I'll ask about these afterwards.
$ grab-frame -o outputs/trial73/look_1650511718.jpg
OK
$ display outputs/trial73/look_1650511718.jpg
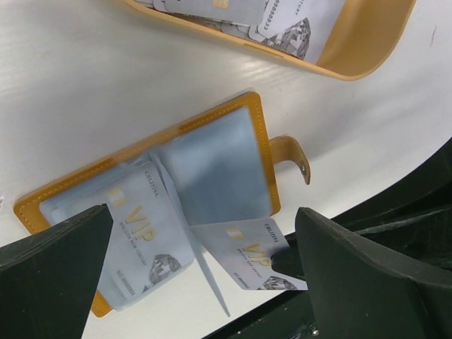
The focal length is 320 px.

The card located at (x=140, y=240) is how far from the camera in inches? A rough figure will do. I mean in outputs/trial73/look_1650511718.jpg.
8 inches
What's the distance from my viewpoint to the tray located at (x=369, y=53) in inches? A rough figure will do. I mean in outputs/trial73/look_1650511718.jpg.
8 inches
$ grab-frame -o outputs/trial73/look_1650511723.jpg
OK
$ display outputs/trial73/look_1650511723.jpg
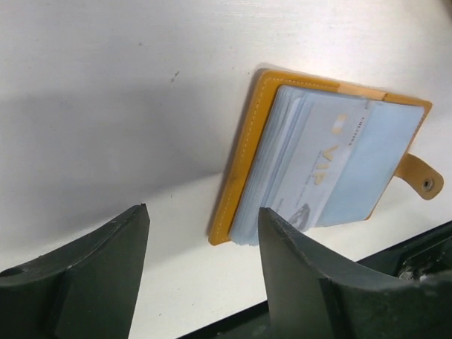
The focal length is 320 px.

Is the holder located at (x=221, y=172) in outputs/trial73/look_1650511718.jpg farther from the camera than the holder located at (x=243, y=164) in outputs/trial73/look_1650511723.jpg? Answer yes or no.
yes
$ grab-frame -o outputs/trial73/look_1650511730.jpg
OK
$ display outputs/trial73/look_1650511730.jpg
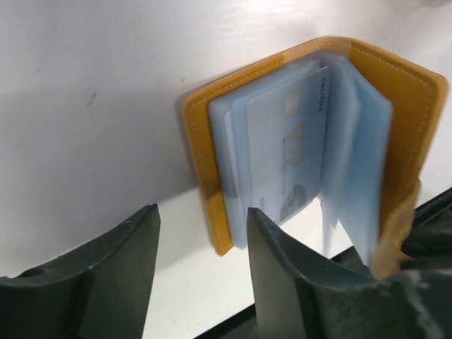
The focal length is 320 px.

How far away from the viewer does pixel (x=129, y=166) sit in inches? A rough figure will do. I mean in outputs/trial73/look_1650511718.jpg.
7 inches
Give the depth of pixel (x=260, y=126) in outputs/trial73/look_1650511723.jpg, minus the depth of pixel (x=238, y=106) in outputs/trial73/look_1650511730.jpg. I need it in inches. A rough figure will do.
1 inch
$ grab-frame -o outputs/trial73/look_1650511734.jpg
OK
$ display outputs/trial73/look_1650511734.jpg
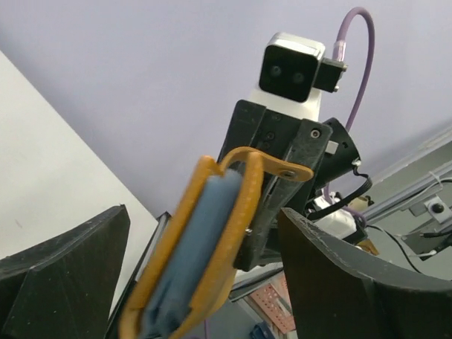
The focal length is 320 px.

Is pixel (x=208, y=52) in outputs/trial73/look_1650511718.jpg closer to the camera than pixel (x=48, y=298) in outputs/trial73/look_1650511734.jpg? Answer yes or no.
no
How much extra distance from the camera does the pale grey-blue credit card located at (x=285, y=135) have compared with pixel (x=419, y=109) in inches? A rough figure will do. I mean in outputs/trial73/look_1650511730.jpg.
1 inch
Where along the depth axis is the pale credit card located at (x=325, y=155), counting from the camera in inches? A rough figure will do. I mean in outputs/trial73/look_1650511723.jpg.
7 inches
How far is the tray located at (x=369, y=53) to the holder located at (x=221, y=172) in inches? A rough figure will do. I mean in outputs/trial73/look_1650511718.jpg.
5 inches
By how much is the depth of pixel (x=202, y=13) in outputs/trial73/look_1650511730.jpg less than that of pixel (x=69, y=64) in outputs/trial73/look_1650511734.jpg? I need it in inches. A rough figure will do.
24 inches
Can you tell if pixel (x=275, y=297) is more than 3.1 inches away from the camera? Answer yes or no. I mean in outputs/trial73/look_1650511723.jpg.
yes
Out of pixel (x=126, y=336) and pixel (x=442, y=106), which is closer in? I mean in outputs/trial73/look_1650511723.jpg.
pixel (x=126, y=336)
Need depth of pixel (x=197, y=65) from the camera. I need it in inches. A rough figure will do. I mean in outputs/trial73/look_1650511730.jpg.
5 inches
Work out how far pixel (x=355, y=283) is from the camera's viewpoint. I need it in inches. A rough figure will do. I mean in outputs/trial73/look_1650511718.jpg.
3 inches
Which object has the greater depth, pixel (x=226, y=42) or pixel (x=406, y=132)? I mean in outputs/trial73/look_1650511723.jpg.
pixel (x=406, y=132)
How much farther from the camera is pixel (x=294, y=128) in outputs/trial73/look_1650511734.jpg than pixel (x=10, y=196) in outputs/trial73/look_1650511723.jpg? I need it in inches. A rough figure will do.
5 inches
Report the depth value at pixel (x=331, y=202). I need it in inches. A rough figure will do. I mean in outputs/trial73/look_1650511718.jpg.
12 inches
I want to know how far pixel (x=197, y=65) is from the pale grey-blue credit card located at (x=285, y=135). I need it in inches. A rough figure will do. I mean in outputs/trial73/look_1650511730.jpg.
2 inches
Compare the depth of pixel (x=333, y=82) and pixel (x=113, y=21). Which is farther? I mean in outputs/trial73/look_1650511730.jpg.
pixel (x=333, y=82)
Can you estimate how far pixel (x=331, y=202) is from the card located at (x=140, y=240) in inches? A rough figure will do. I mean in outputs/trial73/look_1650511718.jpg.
7 inches
